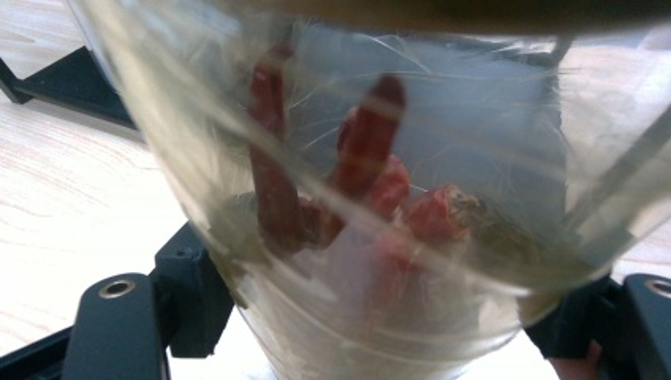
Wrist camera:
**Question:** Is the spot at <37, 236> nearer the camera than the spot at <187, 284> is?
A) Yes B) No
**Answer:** B

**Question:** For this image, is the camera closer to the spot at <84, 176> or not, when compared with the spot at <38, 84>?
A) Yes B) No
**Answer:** A

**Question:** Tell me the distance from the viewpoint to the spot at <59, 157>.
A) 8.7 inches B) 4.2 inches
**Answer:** A

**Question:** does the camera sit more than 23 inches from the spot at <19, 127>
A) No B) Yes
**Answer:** A

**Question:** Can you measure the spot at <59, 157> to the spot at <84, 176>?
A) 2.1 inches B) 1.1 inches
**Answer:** B

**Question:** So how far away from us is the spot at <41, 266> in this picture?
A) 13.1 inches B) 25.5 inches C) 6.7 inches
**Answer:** C

